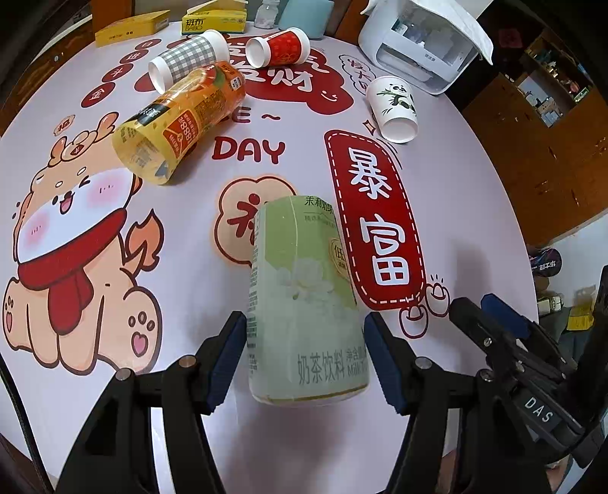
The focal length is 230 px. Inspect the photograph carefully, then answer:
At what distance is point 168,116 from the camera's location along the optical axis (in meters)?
0.122

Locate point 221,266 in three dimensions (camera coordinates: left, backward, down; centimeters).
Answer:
(5.8, -15.9, 0.6)

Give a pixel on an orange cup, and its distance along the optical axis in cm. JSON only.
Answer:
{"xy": [182, 122], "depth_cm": 13.3}

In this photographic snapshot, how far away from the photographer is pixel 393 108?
0.234 meters

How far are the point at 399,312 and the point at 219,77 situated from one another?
26.3 cm

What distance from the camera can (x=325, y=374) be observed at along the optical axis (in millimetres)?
87

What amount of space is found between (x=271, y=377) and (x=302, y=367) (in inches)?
0.59

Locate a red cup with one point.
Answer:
(279, 49)

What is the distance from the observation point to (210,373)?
6.9cm

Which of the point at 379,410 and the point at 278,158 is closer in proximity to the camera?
the point at 379,410

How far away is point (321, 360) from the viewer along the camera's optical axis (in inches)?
3.48

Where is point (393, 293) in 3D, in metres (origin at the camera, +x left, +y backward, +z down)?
(-0.081, -0.197, 0.032)

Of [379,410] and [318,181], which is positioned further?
[318,181]

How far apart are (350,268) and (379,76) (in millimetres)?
463

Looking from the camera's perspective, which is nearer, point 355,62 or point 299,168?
point 299,168

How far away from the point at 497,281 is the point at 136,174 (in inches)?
18.89

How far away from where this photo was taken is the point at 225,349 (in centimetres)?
8.3

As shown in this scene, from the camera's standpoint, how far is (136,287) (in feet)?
0.440

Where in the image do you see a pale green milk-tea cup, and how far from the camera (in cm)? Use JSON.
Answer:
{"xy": [304, 304], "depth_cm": 9.7}

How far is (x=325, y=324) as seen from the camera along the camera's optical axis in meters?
0.095

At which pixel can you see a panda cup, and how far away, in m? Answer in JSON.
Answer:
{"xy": [395, 105], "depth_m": 0.233}

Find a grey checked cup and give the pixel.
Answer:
(186, 61)
